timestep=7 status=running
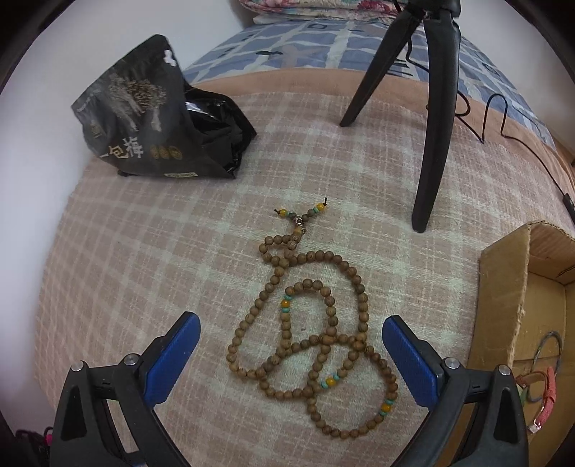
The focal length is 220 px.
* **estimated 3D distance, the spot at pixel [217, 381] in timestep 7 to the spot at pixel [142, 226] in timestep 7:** 173mm.
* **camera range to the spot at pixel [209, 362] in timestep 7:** 141mm.
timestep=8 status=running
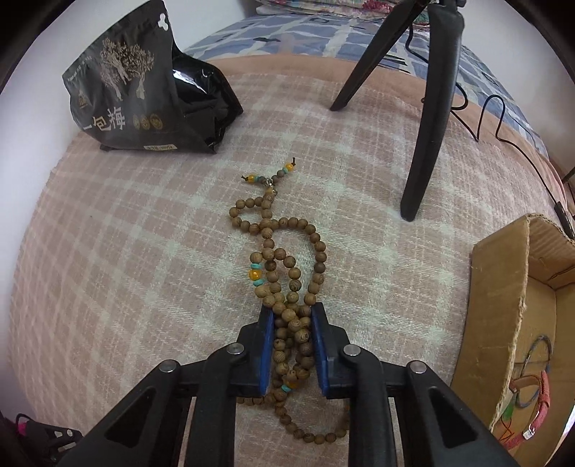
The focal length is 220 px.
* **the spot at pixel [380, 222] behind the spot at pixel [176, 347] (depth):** 20mm.
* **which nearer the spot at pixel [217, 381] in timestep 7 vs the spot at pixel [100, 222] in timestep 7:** The spot at pixel [217, 381] in timestep 7.
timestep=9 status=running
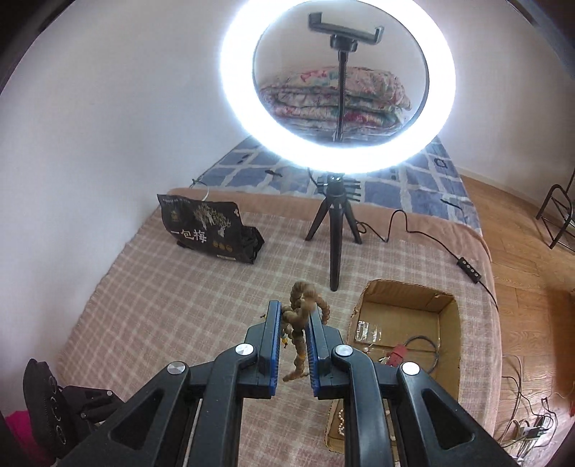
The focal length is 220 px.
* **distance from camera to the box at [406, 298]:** 328mm.
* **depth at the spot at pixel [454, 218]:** 497mm.
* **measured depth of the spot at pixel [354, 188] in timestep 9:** 618mm.
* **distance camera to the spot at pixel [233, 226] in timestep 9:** 393mm.
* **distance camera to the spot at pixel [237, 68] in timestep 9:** 171mm.
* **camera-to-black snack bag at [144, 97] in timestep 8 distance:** 119mm.
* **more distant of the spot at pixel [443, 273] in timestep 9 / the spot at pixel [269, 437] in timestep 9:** The spot at pixel [443, 273] in timestep 9.
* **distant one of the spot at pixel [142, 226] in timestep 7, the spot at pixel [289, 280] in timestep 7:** The spot at pixel [142, 226] in timestep 7.
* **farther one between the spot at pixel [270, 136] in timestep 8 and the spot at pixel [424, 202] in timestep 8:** The spot at pixel [270, 136] in timestep 8.
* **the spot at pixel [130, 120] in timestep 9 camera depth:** 432mm.
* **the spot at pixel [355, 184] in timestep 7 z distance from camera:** 171mm.
